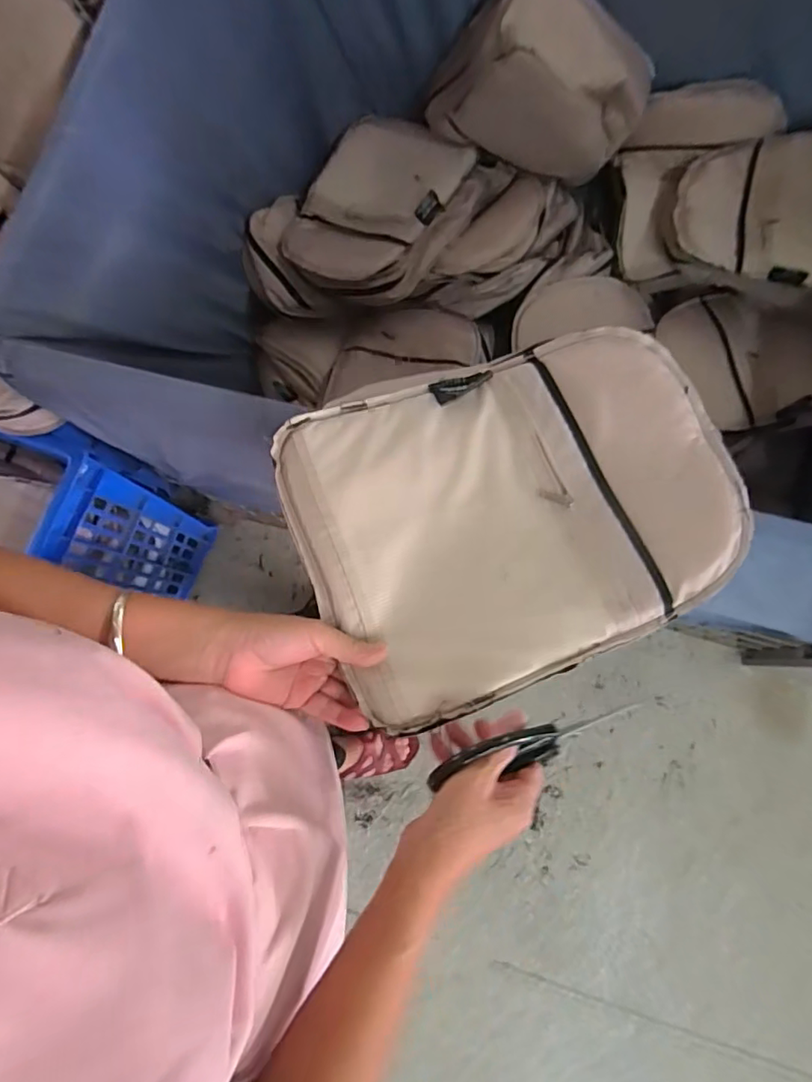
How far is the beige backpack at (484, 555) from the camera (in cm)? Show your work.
Opposite edges: (315, 599), (721, 436)
True span across the view ~ 37.2 cm
Span in pixels = sqrt((721 - 315)**2 + (599 - 436)**2) = 437 px
Focal length ~ 560 px
Depth = focal length * true span / span in pixels = 560 * 37.2 / 437 = 47.7 cm
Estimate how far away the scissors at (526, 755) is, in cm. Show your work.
Opposite edges: (430, 773), (636, 708)
True span across the view ~ 16.8 cm
Span in pixels = sqrt((636 - 430)**2 + (773 - 708)**2) = 216 px
Depth = focal length * true span / span in pixels = 560 * 16.8 / 216 = 43.6 cm
